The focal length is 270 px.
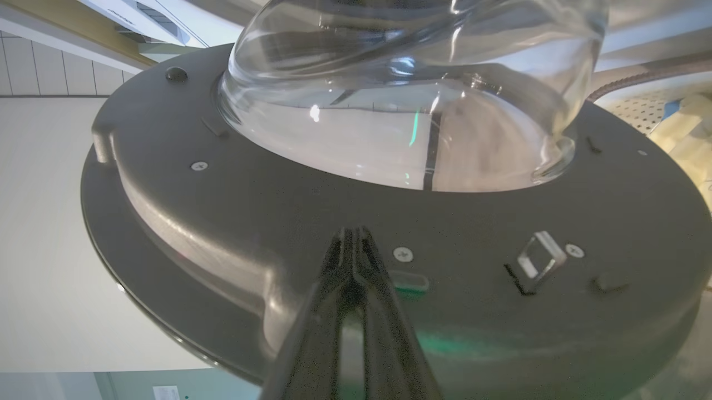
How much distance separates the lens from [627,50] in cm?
30.9

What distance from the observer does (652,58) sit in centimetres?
30.7

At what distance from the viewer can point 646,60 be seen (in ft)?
1.044
